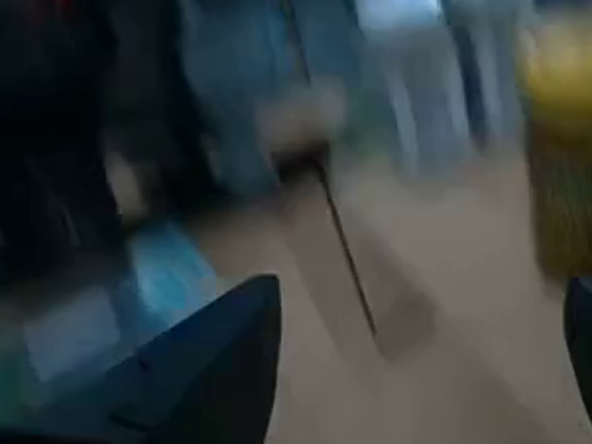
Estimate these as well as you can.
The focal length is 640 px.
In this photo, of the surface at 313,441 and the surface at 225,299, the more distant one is the surface at 313,441.
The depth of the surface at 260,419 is 96 millimeters.
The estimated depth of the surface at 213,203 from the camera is 686 millimeters.
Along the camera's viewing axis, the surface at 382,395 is 440 millimeters out.
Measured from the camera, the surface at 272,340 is 100 millimeters away.
